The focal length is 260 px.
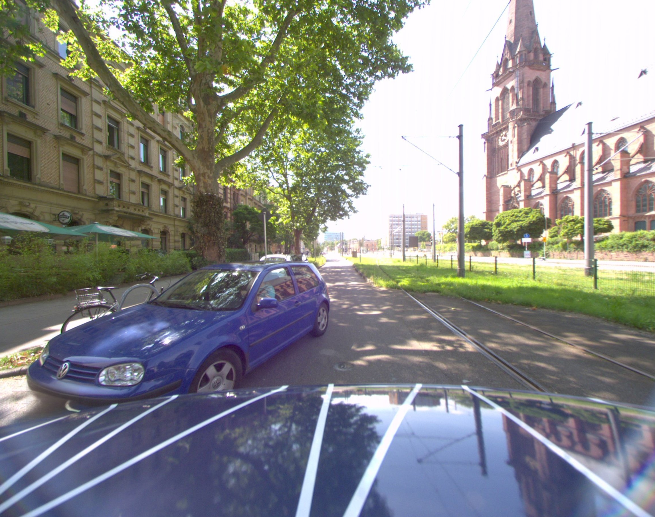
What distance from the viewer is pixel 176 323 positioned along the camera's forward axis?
2935mm

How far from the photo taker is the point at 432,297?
8.86 m

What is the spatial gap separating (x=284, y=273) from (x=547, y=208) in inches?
2410

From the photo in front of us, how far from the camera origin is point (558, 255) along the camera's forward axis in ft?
113

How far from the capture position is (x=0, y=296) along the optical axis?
7.54m

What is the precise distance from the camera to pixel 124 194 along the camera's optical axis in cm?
1927

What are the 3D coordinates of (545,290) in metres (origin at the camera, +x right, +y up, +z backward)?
(7.82, -1.15, -9.19)

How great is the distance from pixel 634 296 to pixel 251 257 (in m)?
27.9

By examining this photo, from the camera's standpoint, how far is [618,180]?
123 ft

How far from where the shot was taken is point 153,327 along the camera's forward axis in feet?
9.43

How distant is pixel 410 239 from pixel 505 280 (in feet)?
202

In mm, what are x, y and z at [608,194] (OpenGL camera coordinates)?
(44194, 9997, -39966)

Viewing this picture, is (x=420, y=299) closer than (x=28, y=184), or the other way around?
(x=420, y=299)

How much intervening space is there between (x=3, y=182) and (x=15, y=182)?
56cm

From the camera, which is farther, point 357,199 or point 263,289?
point 357,199

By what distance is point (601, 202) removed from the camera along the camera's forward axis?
1608 inches

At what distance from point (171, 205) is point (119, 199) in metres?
5.95

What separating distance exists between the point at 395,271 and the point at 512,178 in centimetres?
6070

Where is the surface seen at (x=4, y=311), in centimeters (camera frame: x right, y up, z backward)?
(-908, -150, -746)

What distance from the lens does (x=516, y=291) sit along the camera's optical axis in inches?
359

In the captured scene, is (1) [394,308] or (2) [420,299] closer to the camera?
(1) [394,308]

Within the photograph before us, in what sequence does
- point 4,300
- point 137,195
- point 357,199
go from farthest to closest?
point 357,199, point 137,195, point 4,300

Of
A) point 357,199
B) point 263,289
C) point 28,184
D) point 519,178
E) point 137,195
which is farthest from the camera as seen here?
point 519,178
